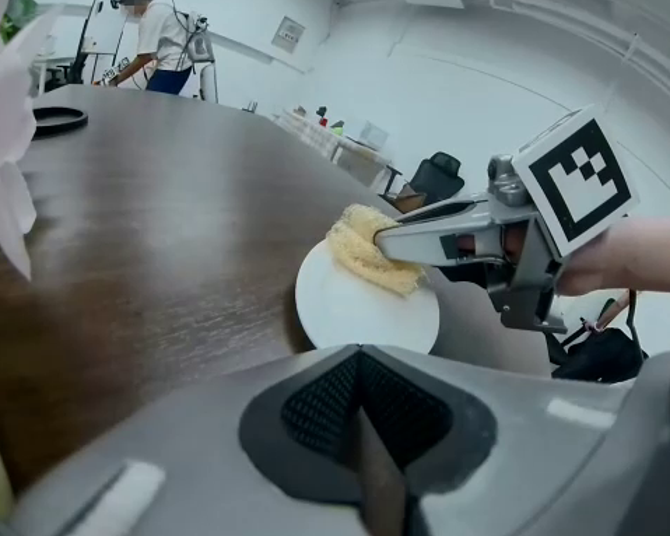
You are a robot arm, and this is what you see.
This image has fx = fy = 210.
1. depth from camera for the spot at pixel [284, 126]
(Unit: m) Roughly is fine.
1.94 m
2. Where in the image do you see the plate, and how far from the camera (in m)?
[362, 315], 0.16 m
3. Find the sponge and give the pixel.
[362, 247]
